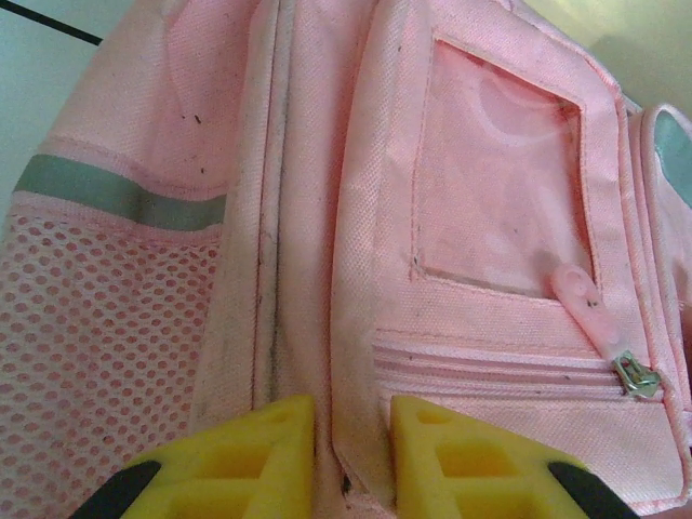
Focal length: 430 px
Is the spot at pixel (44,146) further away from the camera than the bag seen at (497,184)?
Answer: No
